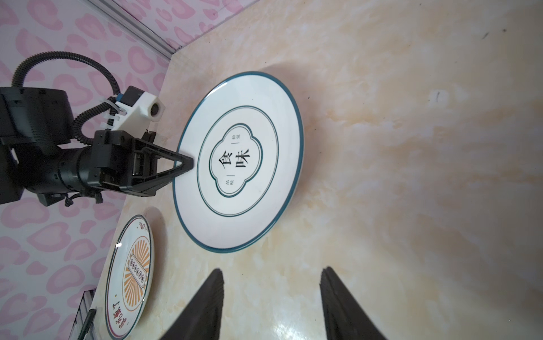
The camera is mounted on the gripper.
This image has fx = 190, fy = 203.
* **dist the orange-sunburst plate seen at <132, 276> to the spot at <138, 43>:** 60.9 cm
* **dist the spot at <187, 221> to the spot at <97, 279>:** 57.5 cm
* **dist the spot at <222, 236> to the spot at <102, 292>:** 49.0 cm
* **dist the spot at <379, 129> to the spot at <125, 205>:** 62.3 cm
